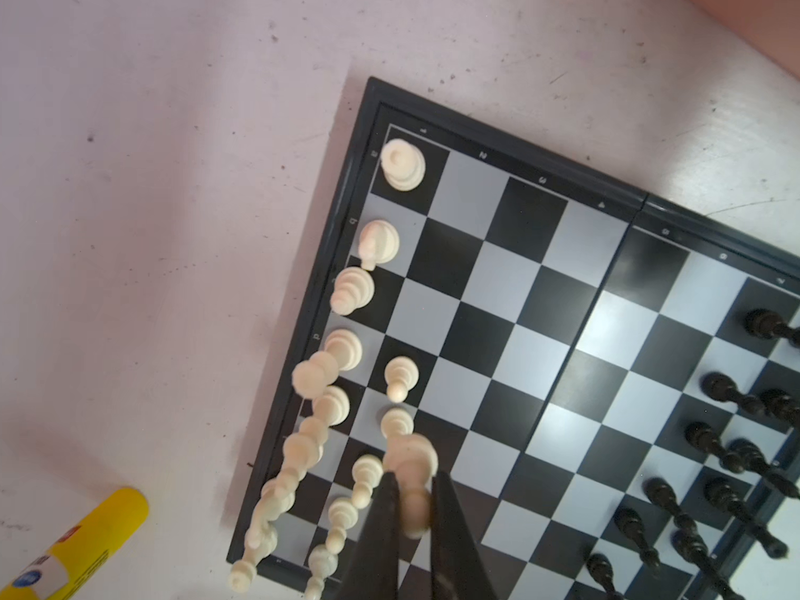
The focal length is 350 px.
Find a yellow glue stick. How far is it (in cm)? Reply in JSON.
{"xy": [76, 553], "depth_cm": 18.1}
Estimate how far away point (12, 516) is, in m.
0.231
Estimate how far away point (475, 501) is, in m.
0.182
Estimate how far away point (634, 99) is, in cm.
16.0
